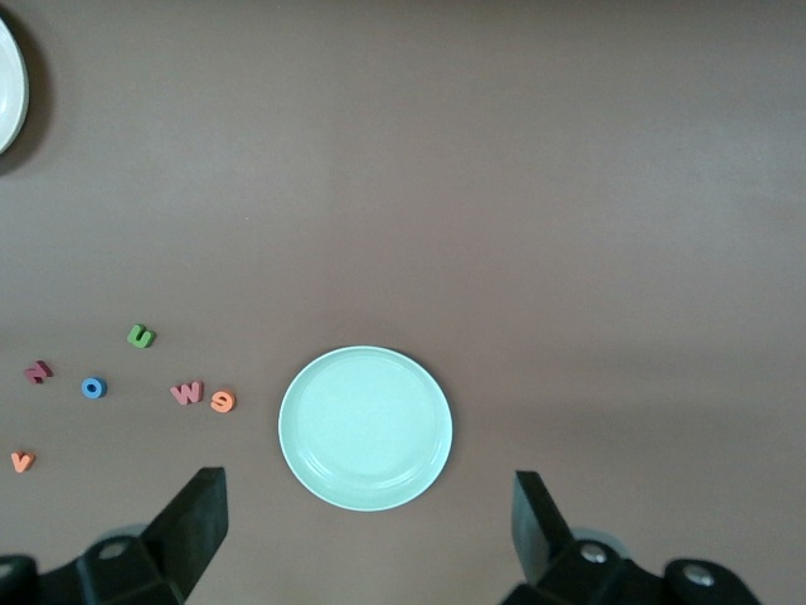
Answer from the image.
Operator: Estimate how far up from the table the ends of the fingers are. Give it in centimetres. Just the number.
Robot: 39.6
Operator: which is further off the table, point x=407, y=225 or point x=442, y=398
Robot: point x=442, y=398
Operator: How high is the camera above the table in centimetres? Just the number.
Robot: 54.9
